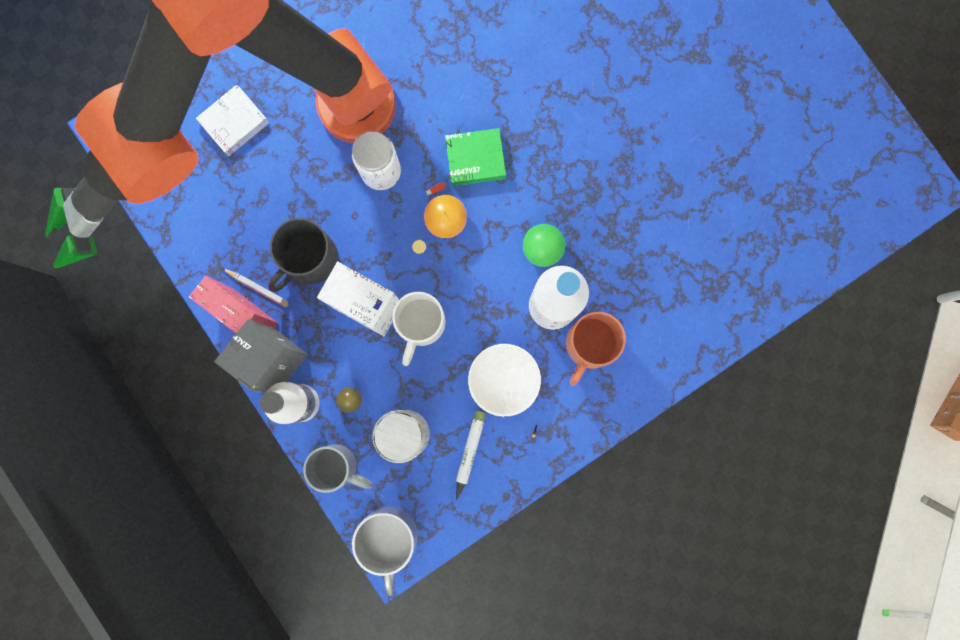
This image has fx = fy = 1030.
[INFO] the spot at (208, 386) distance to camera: 2.2m
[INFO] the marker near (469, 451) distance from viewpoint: 1.6m
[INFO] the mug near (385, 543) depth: 1.6m
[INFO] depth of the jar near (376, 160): 1.5m
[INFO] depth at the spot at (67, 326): 2.1m
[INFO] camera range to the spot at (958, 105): 2.3m
